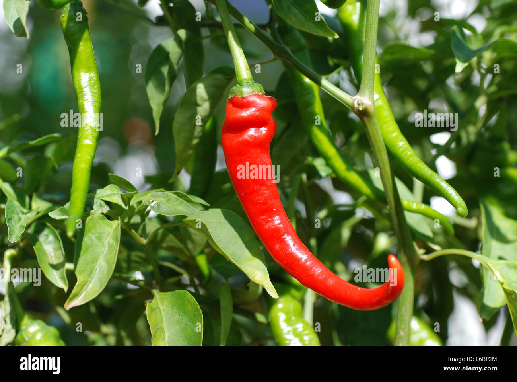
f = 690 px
What would a ruler say the green chili pepper near (324,137) is, lengthwise?
Answer: 5 inches.
distance from camera to the green calyx near (246,89)?
Answer: 11 inches.
Please tell me how long the green leaf near (196,113) is.
Answer: 2 inches.
Find which of the red chili pepper near (272,213) and the small green pepper near (290,320) lies farther from the camera.
Answer: The small green pepper.
